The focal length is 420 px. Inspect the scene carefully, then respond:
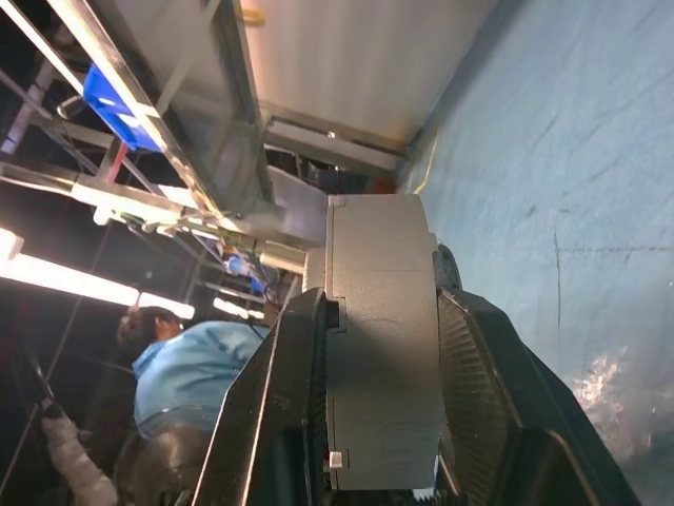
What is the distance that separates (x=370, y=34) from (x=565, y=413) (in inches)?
33.93

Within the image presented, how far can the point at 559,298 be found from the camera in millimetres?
228

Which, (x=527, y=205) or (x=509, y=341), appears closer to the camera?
(x=509, y=341)

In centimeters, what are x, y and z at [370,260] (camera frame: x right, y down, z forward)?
(0.9, 0.1, 9.9)

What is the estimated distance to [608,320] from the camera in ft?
0.62

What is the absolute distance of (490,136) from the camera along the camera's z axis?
0.44m

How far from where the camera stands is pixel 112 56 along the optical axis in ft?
1.43

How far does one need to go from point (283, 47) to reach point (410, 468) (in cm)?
91.4

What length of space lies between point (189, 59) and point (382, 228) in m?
0.57

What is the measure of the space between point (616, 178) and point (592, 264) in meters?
0.05

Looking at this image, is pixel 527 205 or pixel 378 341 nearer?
pixel 378 341

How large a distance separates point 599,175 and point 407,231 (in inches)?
7.10

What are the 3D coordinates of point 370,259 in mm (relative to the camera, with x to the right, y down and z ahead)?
(9, 1, 99)

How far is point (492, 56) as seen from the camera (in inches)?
21.18

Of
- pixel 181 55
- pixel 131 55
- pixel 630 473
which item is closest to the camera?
pixel 630 473

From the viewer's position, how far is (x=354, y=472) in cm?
10.1

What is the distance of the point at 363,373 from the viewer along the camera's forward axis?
9.3 centimetres

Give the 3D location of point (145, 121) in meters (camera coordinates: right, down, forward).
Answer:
(-0.262, -0.189, 0.579)

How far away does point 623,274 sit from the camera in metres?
0.19

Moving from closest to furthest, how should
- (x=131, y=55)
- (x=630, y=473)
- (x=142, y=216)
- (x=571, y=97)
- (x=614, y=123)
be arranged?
1. (x=630, y=473)
2. (x=614, y=123)
3. (x=571, y=97)
4. (x=131, y=55)
5. (x=142, y=216)

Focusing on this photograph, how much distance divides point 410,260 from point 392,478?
5.3 centimetres

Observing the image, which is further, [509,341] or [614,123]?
[614,123]

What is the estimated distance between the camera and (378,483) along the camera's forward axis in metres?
0.10
